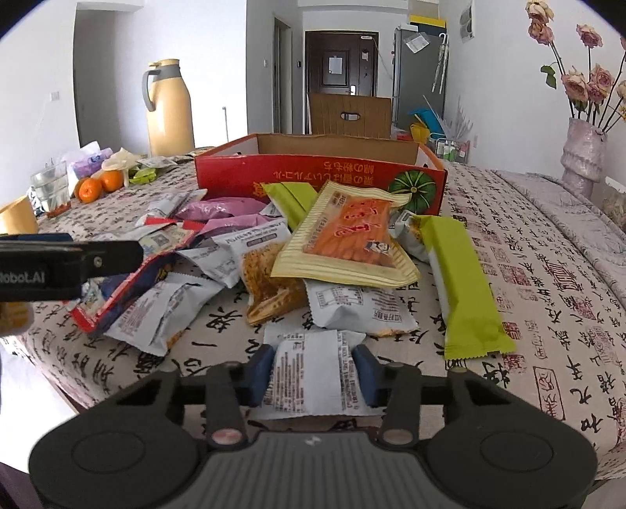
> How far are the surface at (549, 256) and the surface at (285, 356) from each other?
356 millimetres
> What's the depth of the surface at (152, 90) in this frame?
581 millimetres
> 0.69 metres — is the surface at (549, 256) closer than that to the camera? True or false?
true
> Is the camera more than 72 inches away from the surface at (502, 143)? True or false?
false
